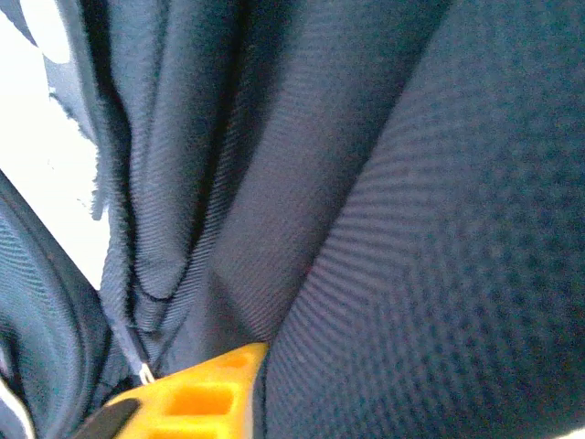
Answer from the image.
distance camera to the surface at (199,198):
8.9 cm
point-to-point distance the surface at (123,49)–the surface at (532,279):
9.3 cm
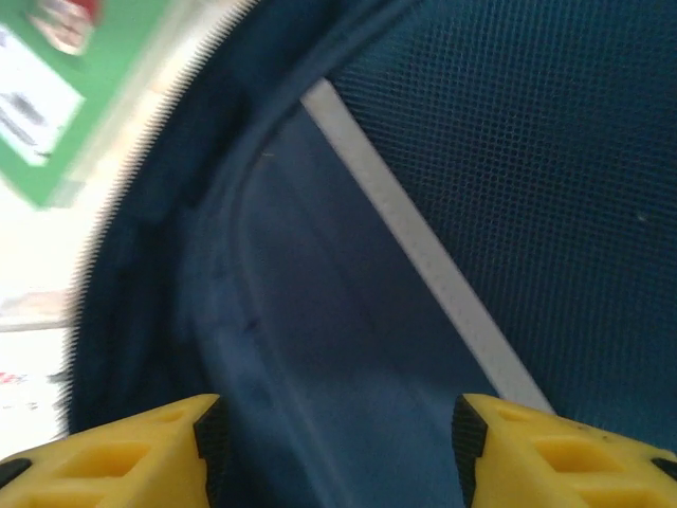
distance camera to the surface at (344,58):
12.5 cm
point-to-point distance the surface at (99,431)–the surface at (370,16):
12.6 cm
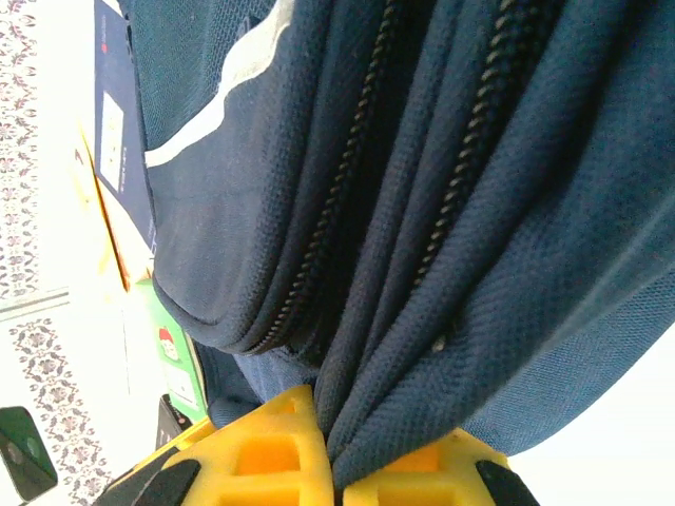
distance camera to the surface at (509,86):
4.9 cm
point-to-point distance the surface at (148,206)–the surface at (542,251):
39.3 cm
